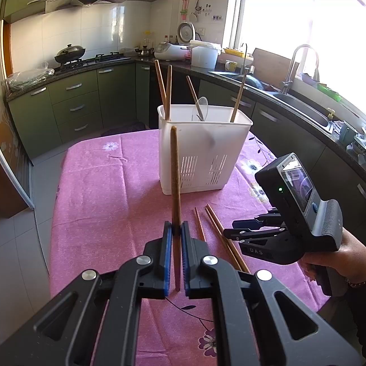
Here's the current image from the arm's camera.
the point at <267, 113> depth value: 72.0 cm.
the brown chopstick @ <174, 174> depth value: 13.9 cm.
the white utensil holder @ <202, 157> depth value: 27.6 cm.
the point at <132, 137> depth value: 45.9 cm.
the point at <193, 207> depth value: 32.0 cm.
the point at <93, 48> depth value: 131.8 cm.
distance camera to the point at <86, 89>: 123.3 cm.
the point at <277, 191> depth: 15.6 cm.
